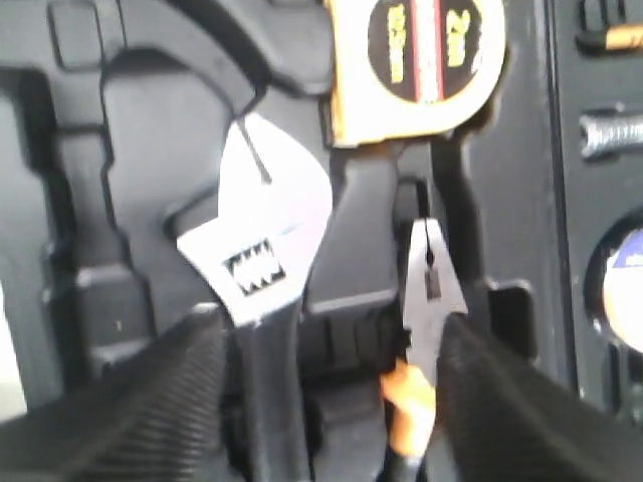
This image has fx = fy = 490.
Camera-to-pixel (520, 295) range in inches?
=> That's 7 inches.
Depth comparison between the yellow tape measure at pixel (417, 60) and pixel (612, 439): which is farther?
=> The yellow tape measure at pixel (417, 60) is further away.
how far is it the orange-handled pliers at pixel (431, 270) to the yellow tape measure at pixel (417, 60)
Use inches.
=> Approximately 3 inches.
The orange-handled pliers at pixel (431, 270) or pixel (522, 425): which one is nearer the camera?
=> Pixel (522, 425) is closer to the camera.
What depth would a depth sensor at the camera report for pixel (569, 352) in inches?
=> That's 7 inches.
What is the distance between the camera and pixel (311, 74) in inches?
=> About 7 inches.
What's the camera depth reading for pixel (437, 124) in inches?
=> Pixel (437, 124) sits about 7 inches away.
Distance of pixel (311, 74) relative to pixel (437, 124) in inches?
=> Somewhere around 2 inches.
